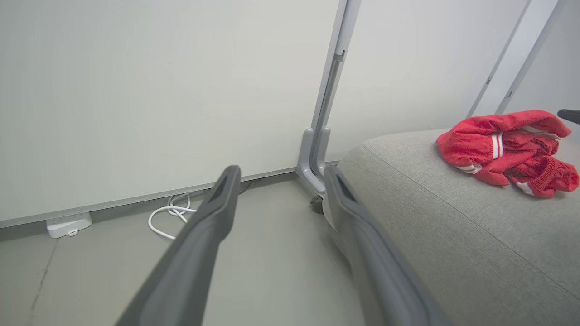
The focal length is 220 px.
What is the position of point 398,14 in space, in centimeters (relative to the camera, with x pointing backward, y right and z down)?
(-71.0, 35.6, -46.8)

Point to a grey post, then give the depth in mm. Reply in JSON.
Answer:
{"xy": [317, 149], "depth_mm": 860}

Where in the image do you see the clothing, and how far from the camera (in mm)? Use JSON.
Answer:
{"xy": [507, 149], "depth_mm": 390}

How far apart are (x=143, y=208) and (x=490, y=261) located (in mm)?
823

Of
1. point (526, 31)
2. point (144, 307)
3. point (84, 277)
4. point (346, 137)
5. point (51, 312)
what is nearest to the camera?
point (144, 307)

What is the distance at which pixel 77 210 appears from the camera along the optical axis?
0.551 metres

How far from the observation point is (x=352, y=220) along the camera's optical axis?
2.85 inches

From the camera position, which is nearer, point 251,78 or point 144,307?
point 144,307

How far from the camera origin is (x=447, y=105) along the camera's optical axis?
1163 millimetres

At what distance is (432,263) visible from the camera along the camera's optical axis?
1.154ft

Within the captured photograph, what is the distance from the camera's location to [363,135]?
0.959 m

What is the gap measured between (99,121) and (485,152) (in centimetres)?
77.6

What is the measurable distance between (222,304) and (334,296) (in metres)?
0.268

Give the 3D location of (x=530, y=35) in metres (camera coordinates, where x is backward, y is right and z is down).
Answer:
(-1.056, 1.243, -0.624)

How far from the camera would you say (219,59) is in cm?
53.6

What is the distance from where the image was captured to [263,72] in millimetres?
606

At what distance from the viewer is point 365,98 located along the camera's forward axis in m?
0.847

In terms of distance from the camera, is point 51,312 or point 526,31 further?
point 526,31

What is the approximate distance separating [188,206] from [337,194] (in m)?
0.727
